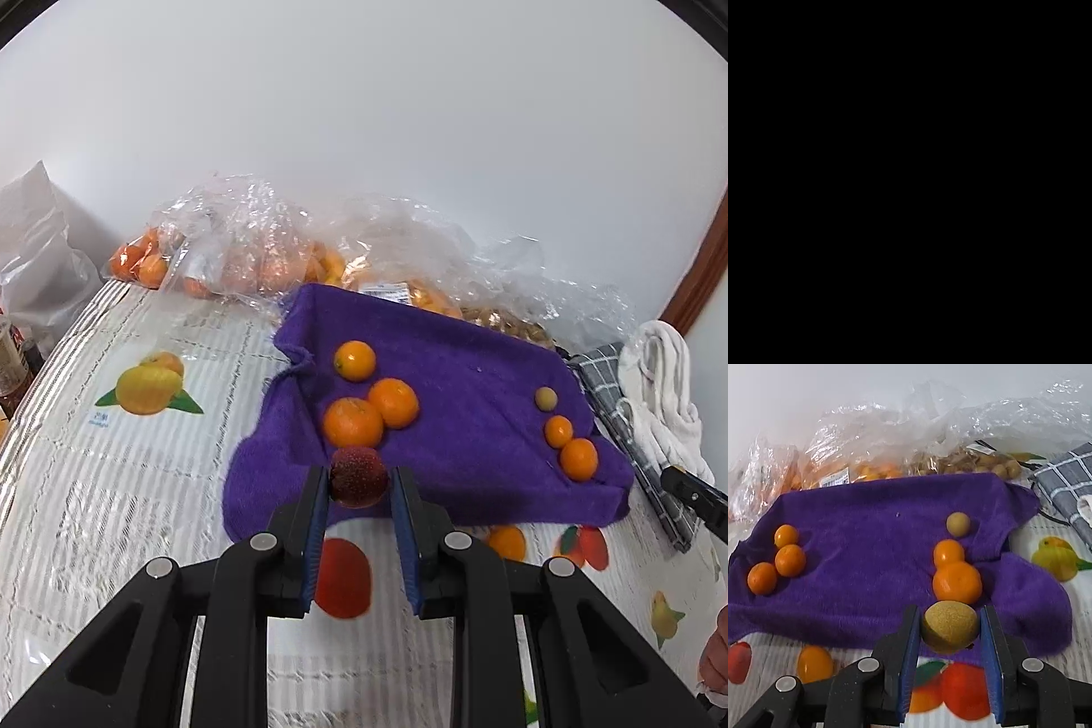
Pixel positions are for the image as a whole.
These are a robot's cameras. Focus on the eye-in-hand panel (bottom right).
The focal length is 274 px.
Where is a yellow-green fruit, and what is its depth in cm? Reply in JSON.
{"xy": [950, 626], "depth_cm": 11.0}
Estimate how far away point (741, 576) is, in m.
0.263
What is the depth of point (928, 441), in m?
0.370
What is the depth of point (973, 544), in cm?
28.7
